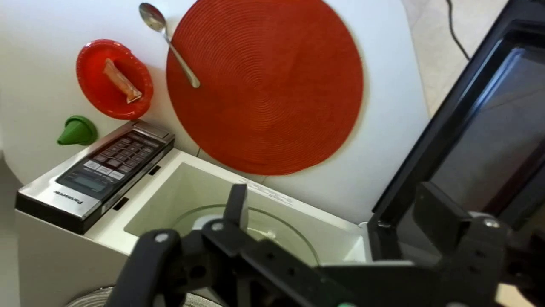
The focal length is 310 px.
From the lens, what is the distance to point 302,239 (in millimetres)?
650

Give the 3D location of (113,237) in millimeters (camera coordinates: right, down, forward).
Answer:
(-219, 111, 424)

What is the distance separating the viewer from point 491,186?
377 millimetres

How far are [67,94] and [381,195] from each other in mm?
700

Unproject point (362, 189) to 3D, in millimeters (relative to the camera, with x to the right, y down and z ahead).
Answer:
(185, 69, 655)

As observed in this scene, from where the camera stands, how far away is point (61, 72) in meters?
0.65

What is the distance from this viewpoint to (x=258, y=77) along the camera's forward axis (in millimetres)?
580

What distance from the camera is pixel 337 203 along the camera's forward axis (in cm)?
68.3

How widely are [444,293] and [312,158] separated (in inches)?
22.19

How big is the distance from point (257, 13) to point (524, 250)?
20.36 inches

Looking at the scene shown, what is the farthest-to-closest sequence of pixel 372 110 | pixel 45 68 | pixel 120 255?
pixel 45 68 > pixel 372 110 > pixel 120 255

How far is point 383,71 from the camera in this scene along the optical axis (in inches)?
21.35

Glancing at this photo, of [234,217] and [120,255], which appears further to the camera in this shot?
[120,255]

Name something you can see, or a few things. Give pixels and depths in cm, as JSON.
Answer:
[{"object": "green cone", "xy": [76, 131], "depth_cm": 65.9}, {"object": "flat red round mat", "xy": [273, 85], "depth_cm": 58.1}, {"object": "spoon", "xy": [181, 60], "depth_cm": 58.3}, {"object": "small red bowl", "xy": [95, 81], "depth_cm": 60.8}]

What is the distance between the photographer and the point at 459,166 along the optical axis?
18.16 inches

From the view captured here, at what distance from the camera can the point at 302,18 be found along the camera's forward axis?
52.3cm

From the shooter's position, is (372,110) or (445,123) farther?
(372,110)

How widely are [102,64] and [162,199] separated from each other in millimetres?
292
